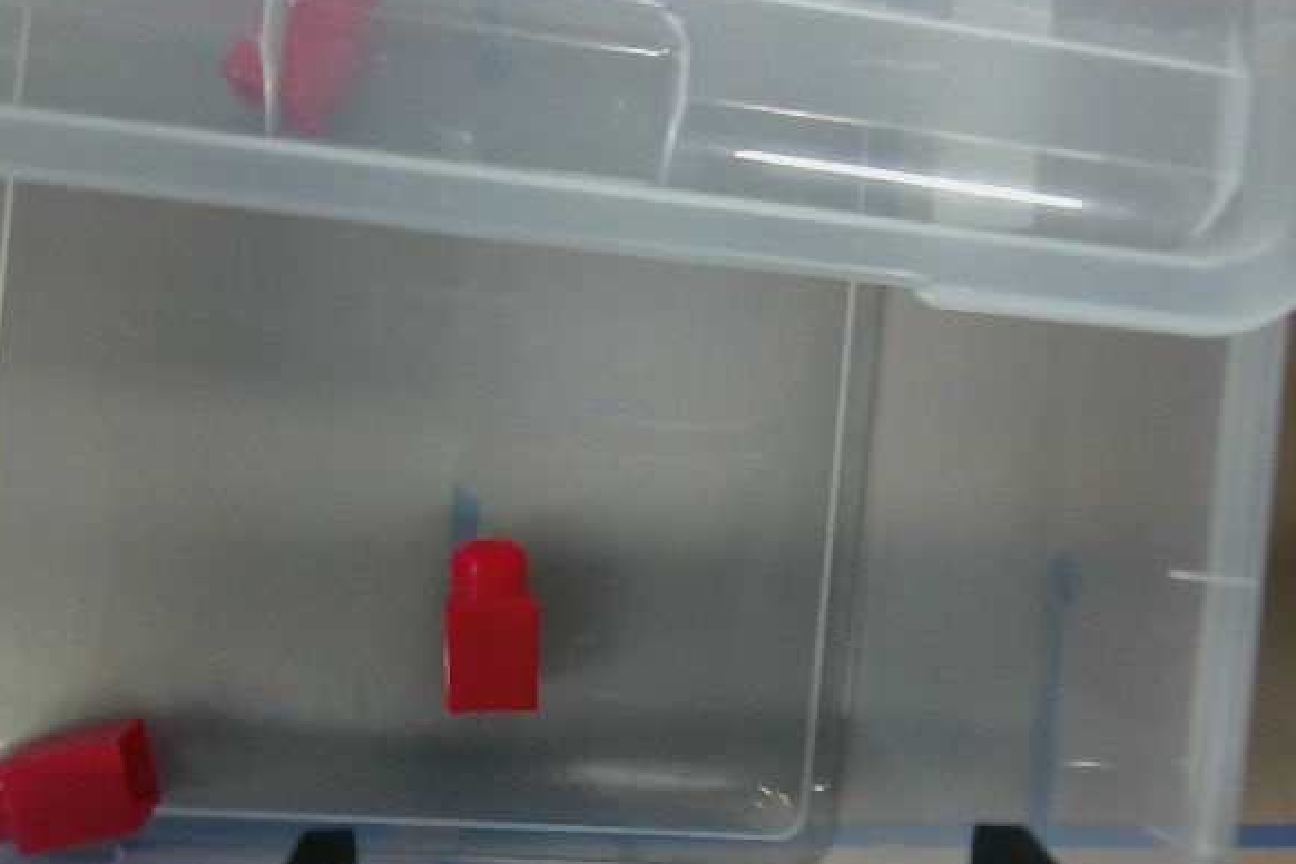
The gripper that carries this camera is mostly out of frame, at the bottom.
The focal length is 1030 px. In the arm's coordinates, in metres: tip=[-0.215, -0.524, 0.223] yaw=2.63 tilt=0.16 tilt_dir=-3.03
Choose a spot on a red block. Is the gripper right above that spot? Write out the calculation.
Red block: pixel (493, 626)
Going straight down, the gripper lands at: (546, 621)
Gap right in the picture ≈ -0.021 m
Gap up in the picture ≈ 0.004 m
Picture right, in the arm's axes = (cos(yaw), sin(yaw)) = (cos(2.63), sin(2.63)) = (-0.872, 0.490)
Picture up, in the arm's axes = (-sin(yaw), cos(yaw)) = (-0.490, -0.872)
Move = gap right * picture right + gap up * picture up = -0.021 * (-0.872, 0.490) + 0.004 * (-0.490, -0.872) = (0.016, -0.014) m
Goal = tip + move = (-0.215, -0.524) + (0.016, -0.014) = (-0.199, -0.538) m
Length of the move = sqrt(0.016^2 + (-0.014)^2) = 0.021 m
Lined up (within 0.02 m)? 0.021 >= 0.02, so no
